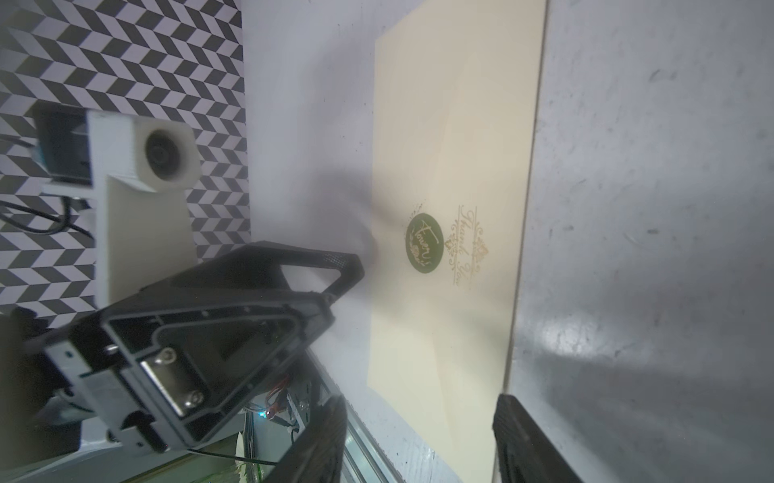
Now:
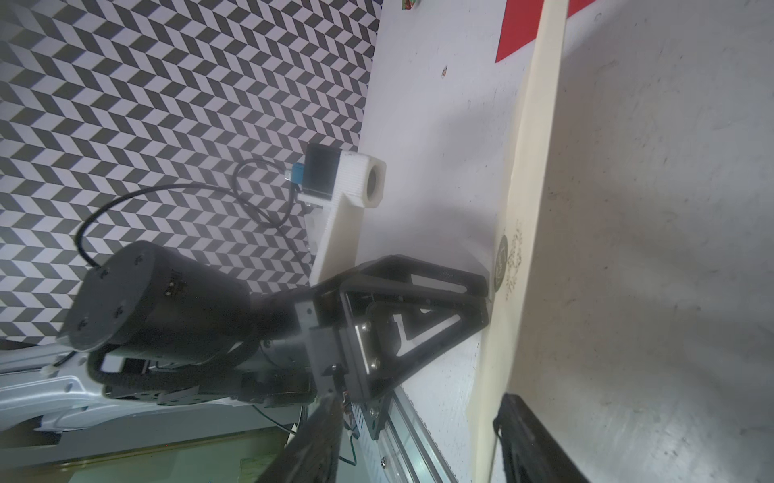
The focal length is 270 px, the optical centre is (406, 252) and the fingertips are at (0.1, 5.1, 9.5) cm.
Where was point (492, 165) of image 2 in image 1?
[370, 101]
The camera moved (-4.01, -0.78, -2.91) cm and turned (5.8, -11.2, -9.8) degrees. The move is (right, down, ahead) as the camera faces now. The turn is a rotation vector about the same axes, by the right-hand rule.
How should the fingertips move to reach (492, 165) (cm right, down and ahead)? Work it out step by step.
Same point in image 1: (370, 101)
Lens distortion: small
Corrected for the turn = (370, 101) rotated by (-5.8, 11.2, 9.8) degrees = (446, 135)
Disparity in x = 446 - 492 = -46 px
Pixels from centre = 446 - 406 = 40 px
Depth = (focal length * move right - pixels from centre * move ahead) / disparity = (270 * (-4.01) - 40 * (-2.91)) / (-46) = (-1082.7 - (-116.4)) / (-46) = -966.3 / (-46) = 21.0 cm
Right of the camera ≈ 6.7 cm
Down from the camera ≈ -6.3 cm
From the fingertips = (right, down, depth) - fingertips = (6.7, -6.3, 21.0) - (0.1, 5.1, 9.5) = (6.6, -11.4, 11.5) cm
Is that point where the fingertips would close? no
